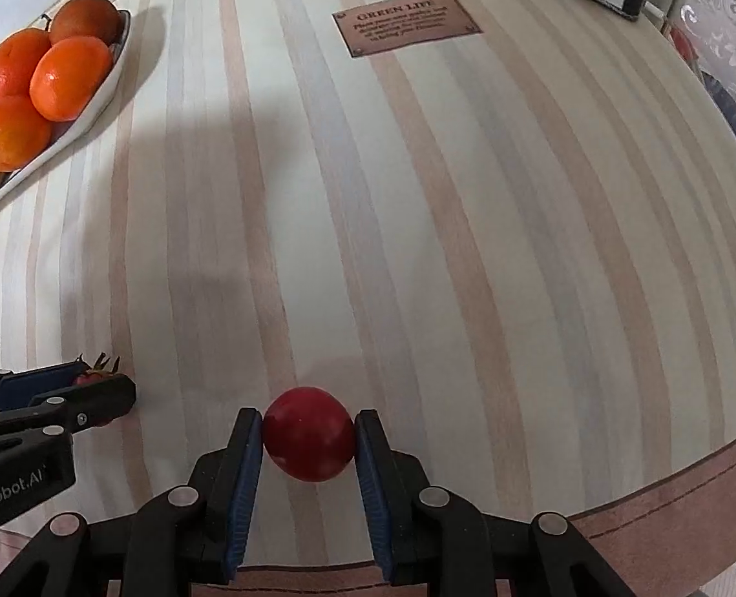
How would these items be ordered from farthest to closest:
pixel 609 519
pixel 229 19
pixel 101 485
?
pixel 229 19 > pixel 101 485 > pixel 609 519

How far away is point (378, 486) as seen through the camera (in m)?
0.082

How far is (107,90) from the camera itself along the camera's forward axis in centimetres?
19.0

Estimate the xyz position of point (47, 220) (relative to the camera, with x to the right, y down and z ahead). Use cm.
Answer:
(-21.3, -5.7, 20.4)

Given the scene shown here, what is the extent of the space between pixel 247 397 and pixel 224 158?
119 millimetres

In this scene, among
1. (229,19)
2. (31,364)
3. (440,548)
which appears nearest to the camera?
(440,548)

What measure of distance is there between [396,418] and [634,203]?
0.145 metres

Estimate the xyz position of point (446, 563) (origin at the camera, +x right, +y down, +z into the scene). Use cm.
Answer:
(1.5, 4.5, 5.7)

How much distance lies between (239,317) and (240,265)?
0.024m

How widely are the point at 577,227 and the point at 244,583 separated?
0.213 m

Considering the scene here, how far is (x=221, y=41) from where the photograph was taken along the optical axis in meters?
0.209

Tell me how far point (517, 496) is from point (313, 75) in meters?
0.220

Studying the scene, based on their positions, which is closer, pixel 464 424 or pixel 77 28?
pixel 464 424

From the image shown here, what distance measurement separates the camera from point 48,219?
20.4cm

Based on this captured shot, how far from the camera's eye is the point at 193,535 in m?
0.063

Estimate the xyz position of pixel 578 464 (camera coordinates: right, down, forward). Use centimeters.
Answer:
(8.7, 6.4, 13.5)

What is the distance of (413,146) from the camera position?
6.79 inches

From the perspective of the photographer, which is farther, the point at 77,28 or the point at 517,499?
the point at 77,28

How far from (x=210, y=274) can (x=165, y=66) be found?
0.166 metres

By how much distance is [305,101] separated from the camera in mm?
186

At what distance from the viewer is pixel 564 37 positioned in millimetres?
175

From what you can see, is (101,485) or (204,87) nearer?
(101,485)

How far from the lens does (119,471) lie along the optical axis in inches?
6.31
